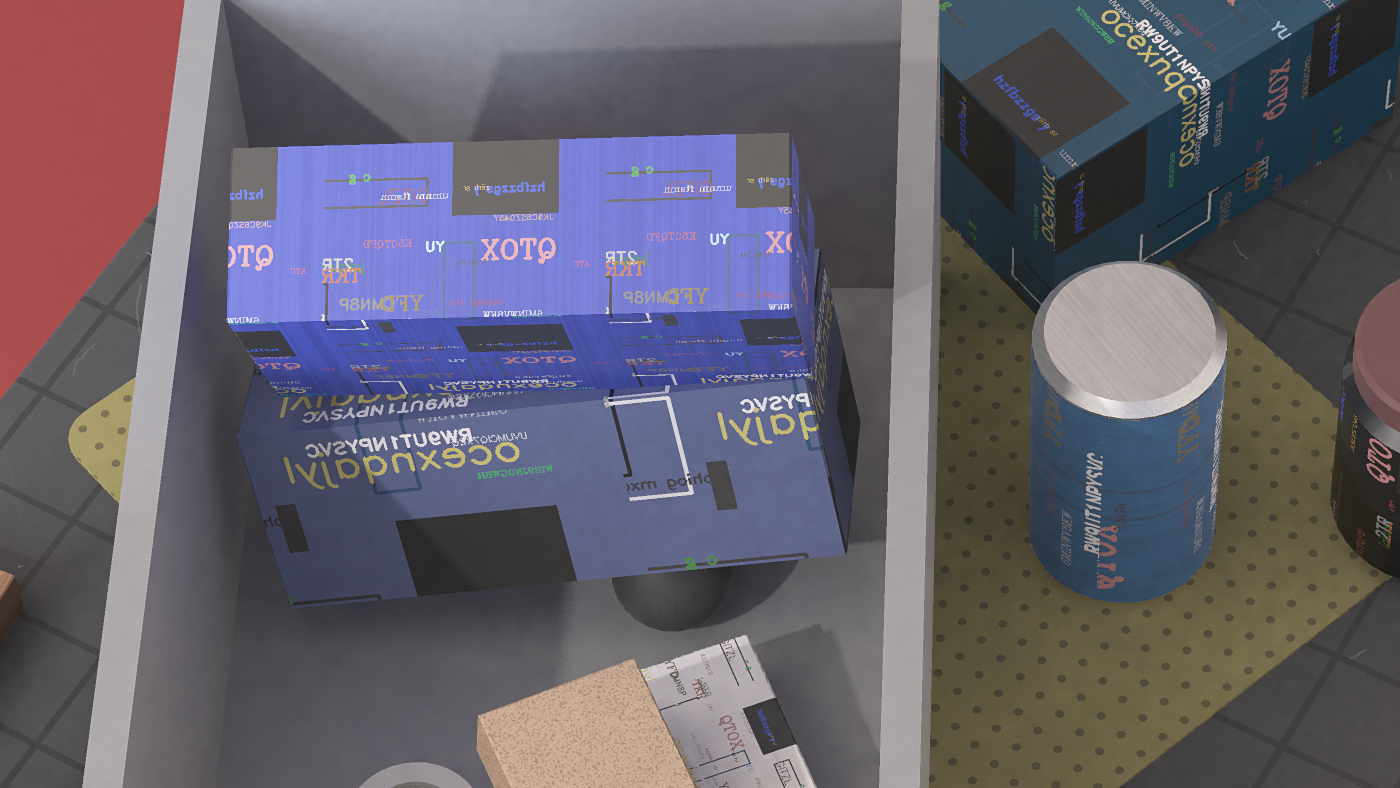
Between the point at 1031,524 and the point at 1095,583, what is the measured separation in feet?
0.11

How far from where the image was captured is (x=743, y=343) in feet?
5.65

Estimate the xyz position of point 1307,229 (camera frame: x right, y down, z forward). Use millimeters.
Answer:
(226, -61, 1963)

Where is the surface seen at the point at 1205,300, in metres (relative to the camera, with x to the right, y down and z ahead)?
(0.171, -0.032, 1.793)

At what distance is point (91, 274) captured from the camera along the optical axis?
2769mm

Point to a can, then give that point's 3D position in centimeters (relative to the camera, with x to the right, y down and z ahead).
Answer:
[1125, 430], at (14.3, 1.2, 177.7)

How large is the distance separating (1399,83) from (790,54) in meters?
0.28

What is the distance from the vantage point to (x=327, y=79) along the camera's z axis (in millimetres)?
1863

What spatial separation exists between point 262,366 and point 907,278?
21.6 cm

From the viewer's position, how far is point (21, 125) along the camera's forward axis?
2828 mm

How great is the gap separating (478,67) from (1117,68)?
23.0cm

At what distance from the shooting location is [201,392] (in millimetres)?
1793

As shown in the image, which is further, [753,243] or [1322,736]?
[1322,736]

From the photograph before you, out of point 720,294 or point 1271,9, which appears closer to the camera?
point 720,294

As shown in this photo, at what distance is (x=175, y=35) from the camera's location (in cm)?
286.0

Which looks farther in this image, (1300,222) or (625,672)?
(1300,222)

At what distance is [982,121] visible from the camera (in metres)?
1.89

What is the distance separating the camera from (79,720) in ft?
6.10
